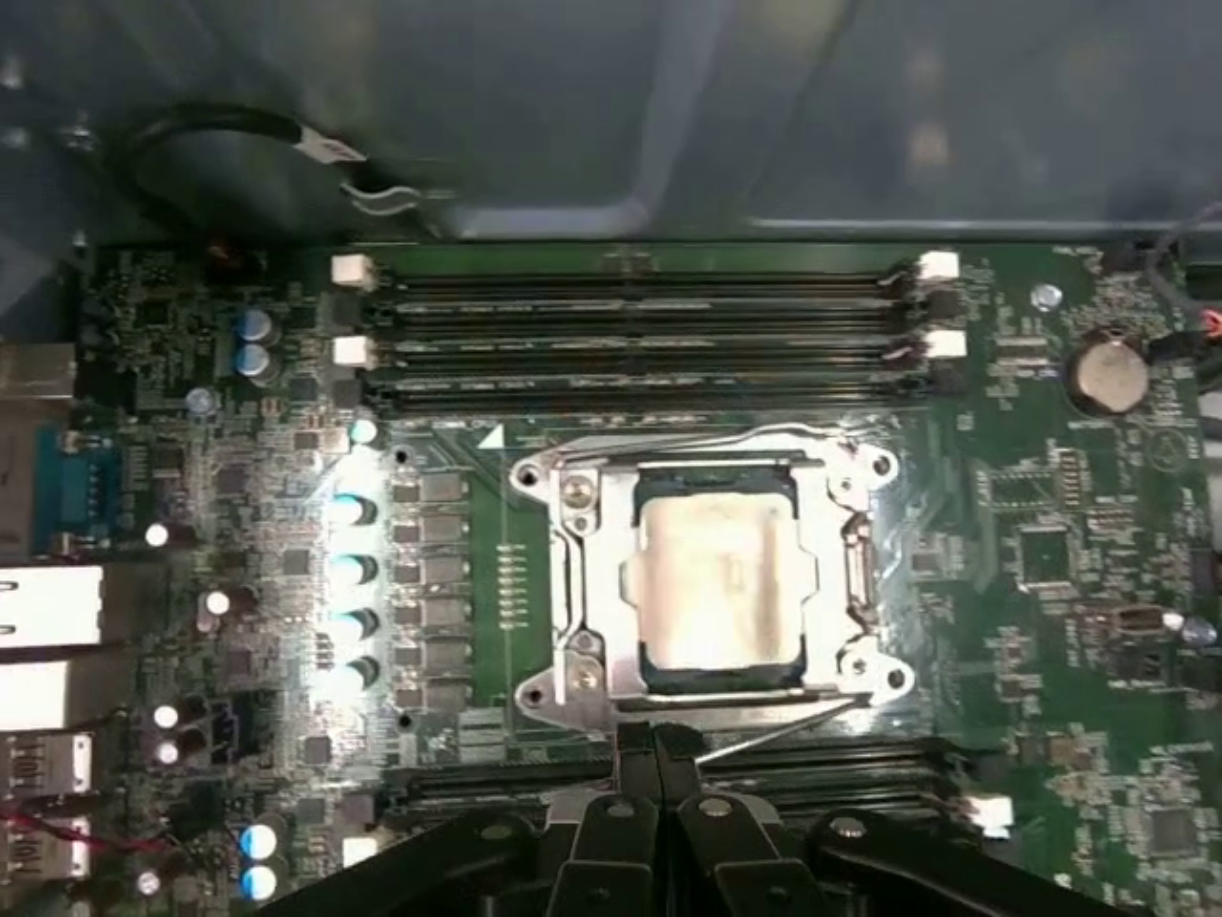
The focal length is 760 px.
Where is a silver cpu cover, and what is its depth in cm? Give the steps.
Location: (736, 577)
Endpoints: (551, 588), (872, 569)
Apparent span = sqrt((872 - 551)**2 + (588 - 569)**2) = 322 px
Physical span ~ 8.2 cm
Depth = focal length * physical span / apparent span = 760 * 8.2 / 322 = 19.4 cm
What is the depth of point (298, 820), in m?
0.183
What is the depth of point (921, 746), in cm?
19.4
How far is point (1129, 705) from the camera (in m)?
0.202
